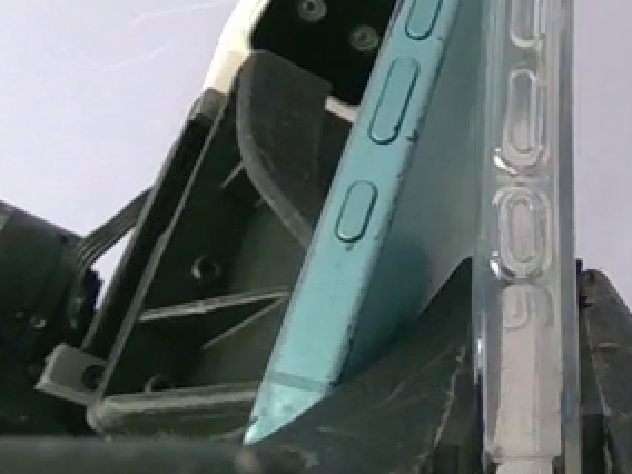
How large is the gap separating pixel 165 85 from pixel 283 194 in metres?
0.46

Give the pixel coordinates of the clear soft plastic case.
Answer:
[526, 63]

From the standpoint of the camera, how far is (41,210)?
2.210 ft

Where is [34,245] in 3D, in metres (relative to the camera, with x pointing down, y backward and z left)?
(0.002, -0.305, 0.078)

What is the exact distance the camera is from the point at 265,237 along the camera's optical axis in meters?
0.23

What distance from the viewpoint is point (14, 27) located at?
0.64m

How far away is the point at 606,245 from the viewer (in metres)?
0.72

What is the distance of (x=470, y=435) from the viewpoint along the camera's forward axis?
93 millimetres

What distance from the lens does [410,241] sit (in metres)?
0.12

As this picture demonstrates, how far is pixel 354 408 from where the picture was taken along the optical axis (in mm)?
91

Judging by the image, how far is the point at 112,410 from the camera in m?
0.22

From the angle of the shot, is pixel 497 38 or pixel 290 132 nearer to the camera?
pixel 497 38

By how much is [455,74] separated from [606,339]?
0.04 metres

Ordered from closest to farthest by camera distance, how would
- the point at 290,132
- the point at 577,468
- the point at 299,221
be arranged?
the point at 577,468
the point at 299,221
the point at 290,132

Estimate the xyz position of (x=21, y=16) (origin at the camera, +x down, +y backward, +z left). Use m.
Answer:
(-0.136, -0.636, 0.173)

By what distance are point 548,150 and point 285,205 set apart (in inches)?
4.45

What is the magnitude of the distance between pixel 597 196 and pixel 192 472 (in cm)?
70.2

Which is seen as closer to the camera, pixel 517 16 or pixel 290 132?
pixel 517 16
